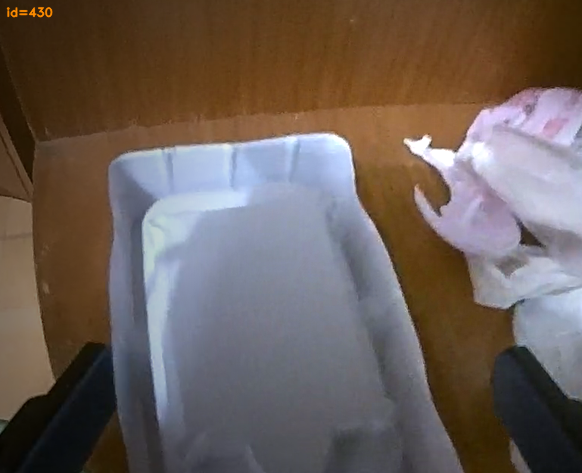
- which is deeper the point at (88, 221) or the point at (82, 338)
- The point at (88, 221).
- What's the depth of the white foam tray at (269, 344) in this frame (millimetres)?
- 107 mm.
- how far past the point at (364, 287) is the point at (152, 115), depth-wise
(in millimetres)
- 59 mm.
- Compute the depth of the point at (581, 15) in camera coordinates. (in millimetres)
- 177 mm.
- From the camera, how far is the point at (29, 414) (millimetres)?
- 78 mm.
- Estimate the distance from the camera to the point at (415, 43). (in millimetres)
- 179 mm.
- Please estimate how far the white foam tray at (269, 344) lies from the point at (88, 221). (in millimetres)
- 88 mm.
